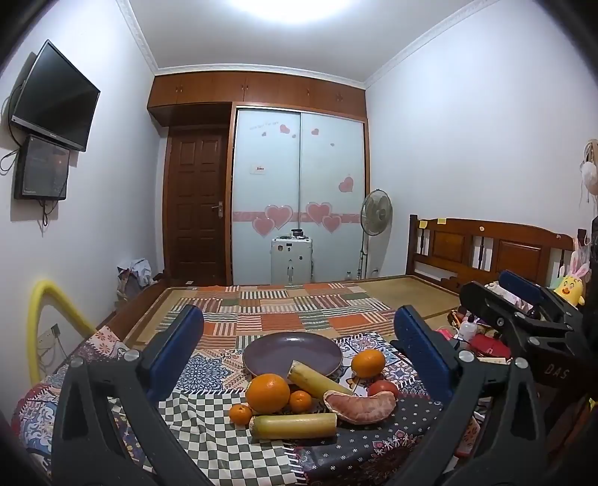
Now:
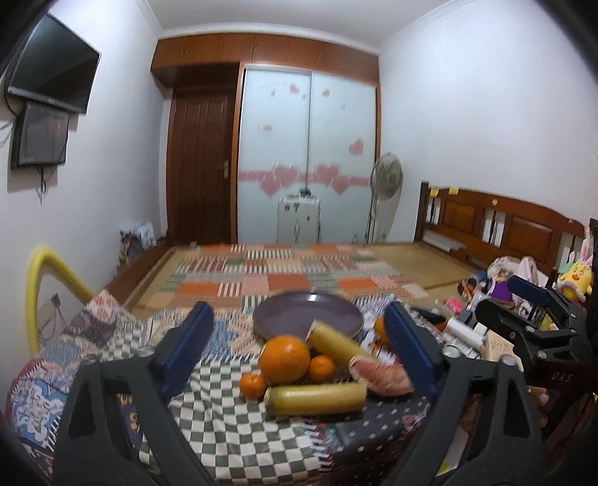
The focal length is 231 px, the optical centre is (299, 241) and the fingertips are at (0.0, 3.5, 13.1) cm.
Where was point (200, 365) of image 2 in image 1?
[196, 397]
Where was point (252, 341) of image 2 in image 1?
[242, 377]
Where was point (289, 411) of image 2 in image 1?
[270, 435]
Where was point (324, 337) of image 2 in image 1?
[302, 374]
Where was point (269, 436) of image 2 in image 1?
[254, 455]
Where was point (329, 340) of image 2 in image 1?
[307, 377]
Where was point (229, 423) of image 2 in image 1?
[220, 444]
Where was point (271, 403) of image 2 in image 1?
[255, 428]
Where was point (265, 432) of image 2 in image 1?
[250, 452]
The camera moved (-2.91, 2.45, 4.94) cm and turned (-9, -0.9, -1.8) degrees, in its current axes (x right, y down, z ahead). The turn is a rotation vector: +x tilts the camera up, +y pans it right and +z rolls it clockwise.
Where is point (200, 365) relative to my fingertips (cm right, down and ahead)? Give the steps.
In image 1: (196, 397)
Lens distortion: too large to triangulate
Depth by eye ≈ 27.7 cm
Right of the camera ≈ -14.6 cm
Down from the camera ≈ 18.2 cm
From the fingertips = (right, down, depth) - fingertips = (-14.6, 18.2, 27.7) - (0.0, 3.5, 13.1) = (-14.6, 14.7, 14.6) cm
Between the fingers? no
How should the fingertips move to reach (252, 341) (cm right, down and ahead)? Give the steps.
In image 1: (242, 377)
Lens distortion: too large to triangulate
Depth by eye ≈ 35.0 cm
Right of the camera ≈ -7.9 cm
Down from the camera ≈ 16.7 cm
From the fingertips = (right, down, depth) - fingertips = (-7.9, 16.7, 35.0) - (0.0, 3.5, 13.1) = (-7.9, 13.2, 21.9) cm
Between the fingers? no
